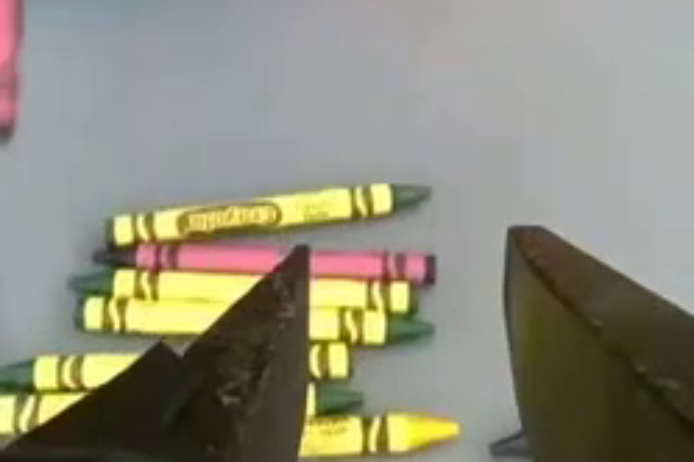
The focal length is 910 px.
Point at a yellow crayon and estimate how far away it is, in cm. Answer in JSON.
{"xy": [335, 204], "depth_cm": 25.3}
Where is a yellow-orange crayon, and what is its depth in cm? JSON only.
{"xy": [124, 315], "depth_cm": 23.2}
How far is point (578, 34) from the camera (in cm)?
30.4
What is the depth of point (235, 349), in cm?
7.4
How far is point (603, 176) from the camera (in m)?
0.27
